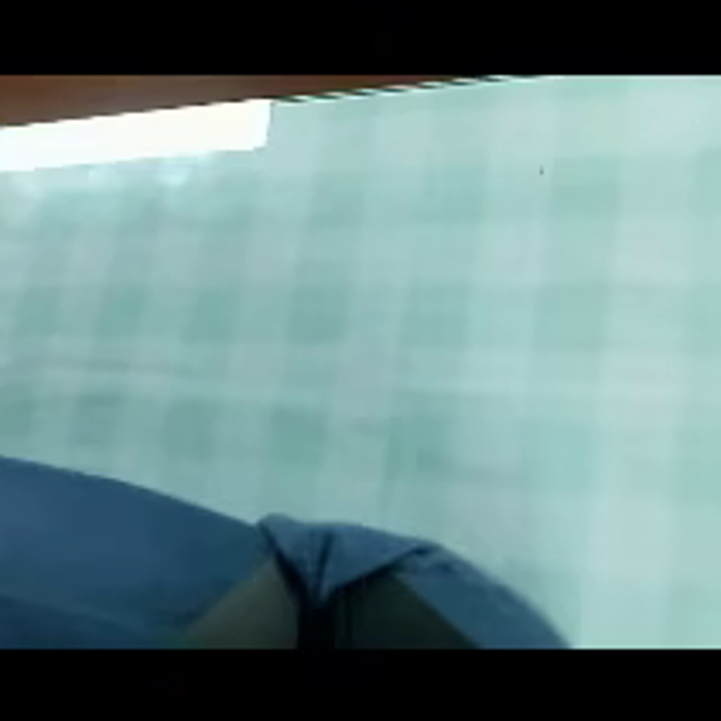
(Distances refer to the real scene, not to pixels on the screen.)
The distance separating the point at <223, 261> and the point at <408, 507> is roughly 21.8 centimetres.
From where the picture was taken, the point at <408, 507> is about 45.2 centimetres away.
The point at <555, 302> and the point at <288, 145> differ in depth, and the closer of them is the point at <555, 302>.
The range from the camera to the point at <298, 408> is 49.4 centimetres.
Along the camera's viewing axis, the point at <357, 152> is 53.3 centimetres out.
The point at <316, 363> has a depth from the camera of 49.9 centimetres.
